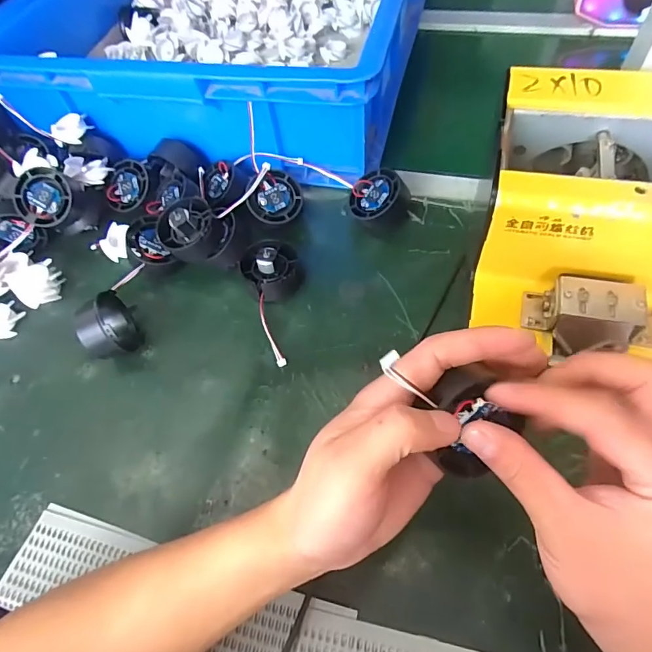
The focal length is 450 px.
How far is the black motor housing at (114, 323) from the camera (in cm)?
36.8
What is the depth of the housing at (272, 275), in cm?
39.9
